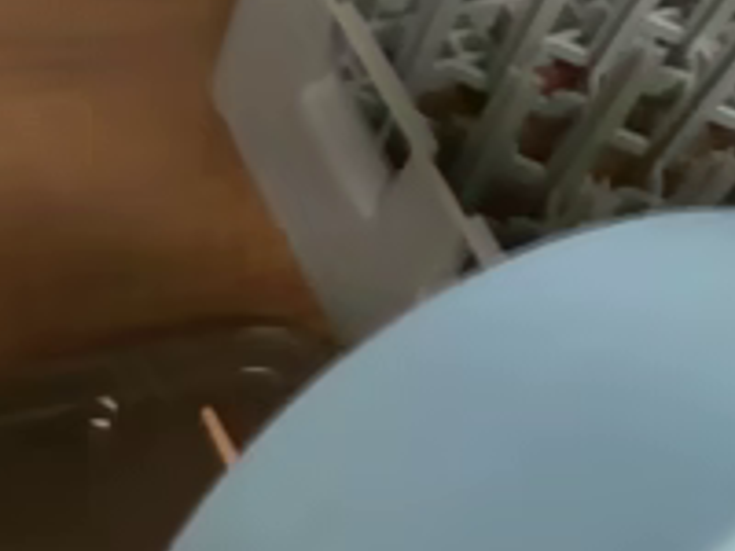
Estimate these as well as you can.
Is the surface at (464, 530) less than 6 centimeters out from the lens?
Options: Yes | No
No
Report the depth value at the surface at (361, 244).
Options: 44.7 centimeters | 9.3 centimeters | 20.3 centimeters
44.7 centimeters
How far into the scene is the surface at (97, 23), counting from the camera?
Options: 53.2 centimeters | 35.8 centimeters
53.2 centimeters
From this vantage point, how far off is the surface at (733, 126)?
Options: 258.0 centimeters | 122.2 centimeters | 57.9 centimeters | 544.8 centimeters
57.9 centimeters
closest to cam between the surface at (134, 391) and the surface at (339, 512)?
Options: the surface at (339, 512) | the surface at (134, 391)
the surface at (339, 512)
Can you measure the surface at (97, 23) to the surface at (339, 512)?
Options: 48.2 centimeters | 95.1 centimeters | 187.6 centimeters | 24.4 centimeters
48.2 centimeters
Please verify whether the lens is less than 59 centimeters from the surface at (185, 427).
Options: Yes | No
Yes
